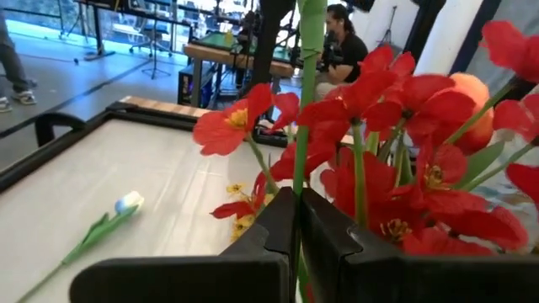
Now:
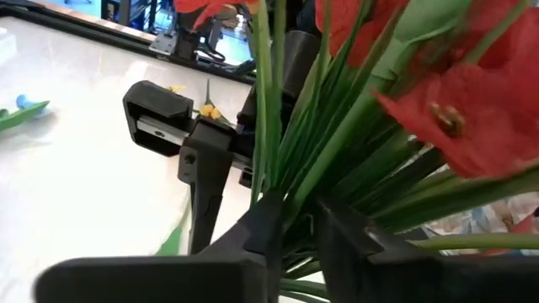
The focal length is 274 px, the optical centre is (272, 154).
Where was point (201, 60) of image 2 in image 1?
[264, 132]
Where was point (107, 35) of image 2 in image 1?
[182, 122]
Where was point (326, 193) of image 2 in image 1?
on the gripper
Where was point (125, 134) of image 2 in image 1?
[199, 227]
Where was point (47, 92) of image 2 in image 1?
[138, 189]
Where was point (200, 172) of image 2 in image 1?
moved
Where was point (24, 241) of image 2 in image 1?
out of view
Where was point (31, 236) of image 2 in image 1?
out of view
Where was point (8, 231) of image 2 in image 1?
out of view
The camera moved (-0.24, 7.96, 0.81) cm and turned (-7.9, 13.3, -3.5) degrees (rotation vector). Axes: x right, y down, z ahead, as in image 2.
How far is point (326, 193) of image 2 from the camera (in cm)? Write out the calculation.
Same point in image 1: it moves with the camera, so can't triangulate
Estimated depth ≈ 10.2 cm
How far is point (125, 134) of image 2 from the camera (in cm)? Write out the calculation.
Same point in image 1: (199, 227)
Lens distortion: small
Corrected for the turn = (199, 227) rotated by (7.9, -13.3, 3.5) degrees = (124, 186)
Disparity in y = 186 - 134 = 52 px
Pixels from centre = 186 - 154 = 32 px
Depth = (focal length * move down - pixels from centre * move ahead) / disparity = (274 * 7.96 - 32 * 0.81) / 52 = (2181.04 - 25.92) / 52 = 2155.12 / 52 = 41.4 cm
